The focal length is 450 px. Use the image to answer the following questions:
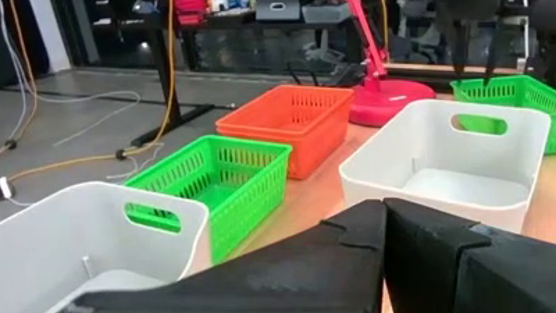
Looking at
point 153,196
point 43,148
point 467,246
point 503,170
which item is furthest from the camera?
point 43,148

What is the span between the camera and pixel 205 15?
2.307 meters

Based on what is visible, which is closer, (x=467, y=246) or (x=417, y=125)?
(x=467, y=246)

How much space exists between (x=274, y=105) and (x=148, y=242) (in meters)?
0.283

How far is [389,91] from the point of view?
0.675 m

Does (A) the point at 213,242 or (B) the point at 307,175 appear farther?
(B) the point at 307,175

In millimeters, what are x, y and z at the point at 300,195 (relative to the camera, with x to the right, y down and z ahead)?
(26, 41, 482)

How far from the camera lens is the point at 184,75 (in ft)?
12.919

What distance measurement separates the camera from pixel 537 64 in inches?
25.84

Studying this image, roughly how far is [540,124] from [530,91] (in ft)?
0.611

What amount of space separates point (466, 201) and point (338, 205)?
12.8 centimetres

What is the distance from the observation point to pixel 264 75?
3.594 metres

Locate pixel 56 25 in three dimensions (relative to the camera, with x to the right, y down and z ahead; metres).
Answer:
(-1.869, -1.118, 4.082)

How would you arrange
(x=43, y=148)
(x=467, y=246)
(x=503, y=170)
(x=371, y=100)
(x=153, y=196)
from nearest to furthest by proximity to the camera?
(x=467, y=246)
(x=153, y=196)
(x=503, y=170)
(x=371, y=100)
(x=43, y=148)

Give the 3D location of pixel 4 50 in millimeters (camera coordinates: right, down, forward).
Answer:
(-2232, -877, 4012)

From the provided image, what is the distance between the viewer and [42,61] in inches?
160.66

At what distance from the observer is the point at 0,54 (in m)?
4.004

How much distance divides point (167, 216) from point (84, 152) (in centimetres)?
259.3

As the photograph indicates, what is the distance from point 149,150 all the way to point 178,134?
0.241m

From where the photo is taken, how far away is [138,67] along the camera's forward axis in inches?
159.43

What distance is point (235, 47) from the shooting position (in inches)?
142.23

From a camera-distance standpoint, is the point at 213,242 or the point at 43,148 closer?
the point at 213,242

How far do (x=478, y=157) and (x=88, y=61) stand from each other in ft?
13.936
